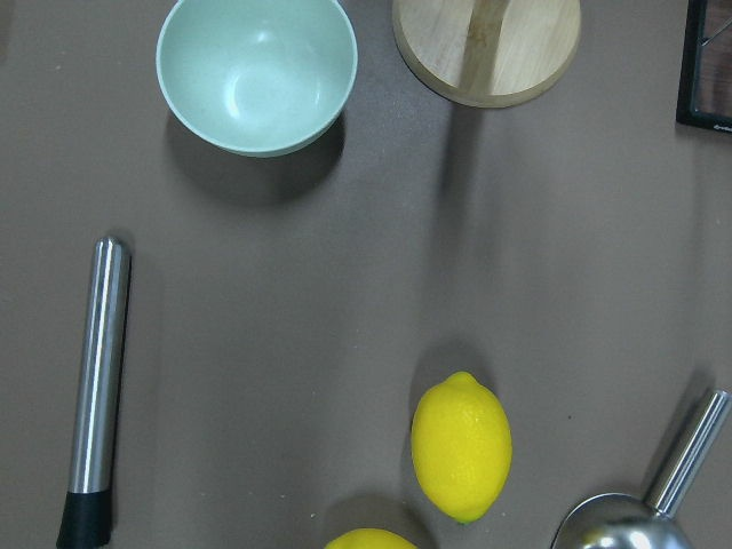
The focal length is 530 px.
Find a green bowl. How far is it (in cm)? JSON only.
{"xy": [257, 73], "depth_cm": 40.4}
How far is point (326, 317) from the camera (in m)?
0.386
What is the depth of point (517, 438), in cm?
37.9
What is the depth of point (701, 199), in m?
0.407
